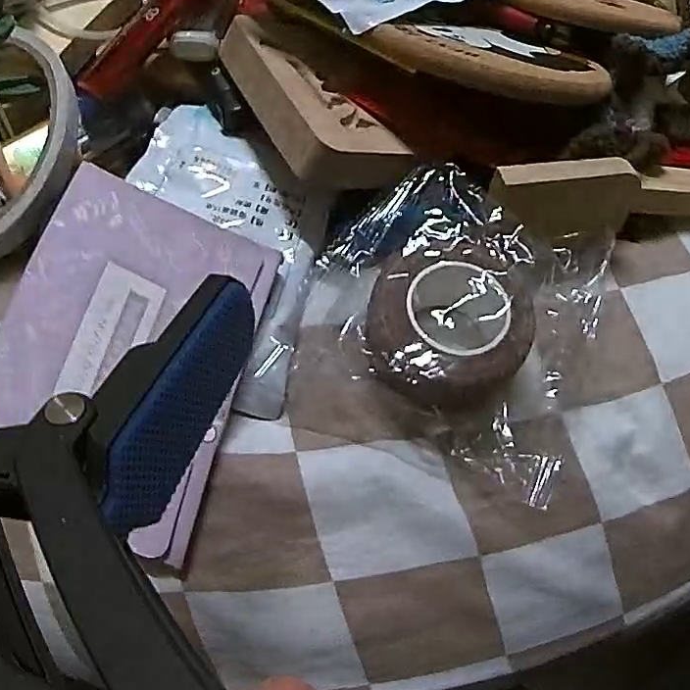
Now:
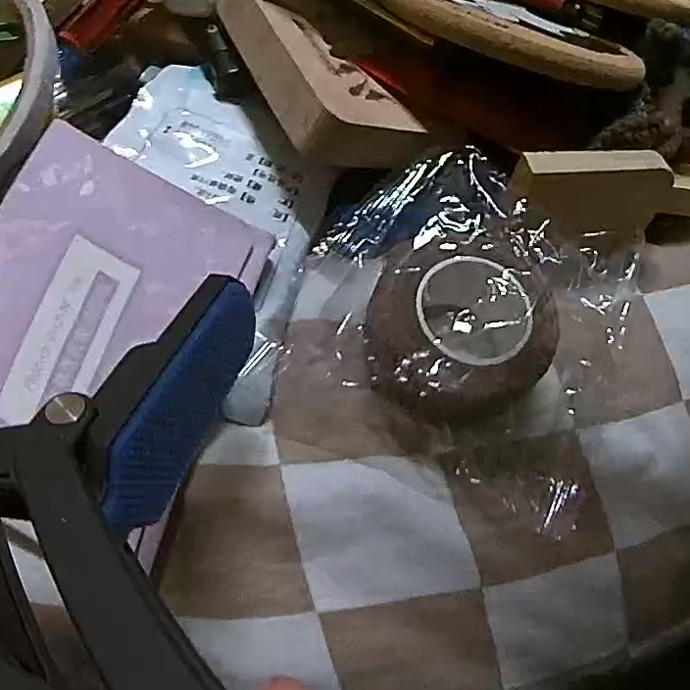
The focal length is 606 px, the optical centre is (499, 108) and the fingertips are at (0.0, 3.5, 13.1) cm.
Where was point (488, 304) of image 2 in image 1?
[470, 302]
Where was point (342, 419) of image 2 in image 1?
[348, 409]
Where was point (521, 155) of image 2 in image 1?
[496, 169]
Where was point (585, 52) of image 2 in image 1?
[550, 72]
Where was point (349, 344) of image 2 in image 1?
[351, 343]
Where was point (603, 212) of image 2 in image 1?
[574, 215]
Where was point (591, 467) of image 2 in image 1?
[575, 445]
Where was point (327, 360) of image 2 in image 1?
[333, 358]
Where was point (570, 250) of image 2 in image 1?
[544, 251]
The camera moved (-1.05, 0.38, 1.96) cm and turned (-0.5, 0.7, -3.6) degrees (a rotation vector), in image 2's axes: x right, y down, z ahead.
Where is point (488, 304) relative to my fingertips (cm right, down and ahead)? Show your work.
In image 1: (470, 302)
Lens distortion: small
Corrected for the turn = (470, 302) rotated by (0.5, -0.7, 3.6) degrees = (451, 294)
Parallax in x = 451 - 488 = -37 px
Pixels from centre = 451 - 499 = -48 px
Depth = (focal length * move right - pixels from centre * move ahead) / parallax = (606 * (-1.05) - (-48) * 1.96) / (-37) = (-636.3 - (-94.08)) / (-37) = -542.22 / (-37) = 14.7 cm
Right of the camera ≈ -0.3 cm
Down from the camera ≈ 4.9 cm
From the fingertips = (right, down, depth) - fingertips = (-0.3, 4.9, 14.7) - (0.0, 3.5, 13.1) = (-0.3, 1.4, 1.6) cm
Is that point where the fingertips would close? maybe
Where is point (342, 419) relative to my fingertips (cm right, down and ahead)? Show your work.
In image 1: (348, 409)
Lens distortion: large, but it has little effect on this depth
Corrected for the turn = (348, 409) rotated by (0.5, -0.7, 3.6) degrees = (322, 393)
Parallax in y = 393 - 419 = -26 px
Pixels from centre = 393 - 108 = 285 px
Depth = (focal length * move down - pixels from centre * move ahead) / parallax = (606 * 0.38 - 285 * 1.96) / (-26) = (230.28 - 558.6) / (-26) = -328.32 / (-26) = 12.6 cm
Right of the camera ≈ -3.7 cm
Down from the camera ≈ 7.3 cm
From the fingertips = (right, down, depth) - fingertips = (-3.7, 7.3, 12.6) - (0.0, 3.5, 13.1) = (-3.7, 3.8, -0.5) cm
Is that point where the fingertips would close? no
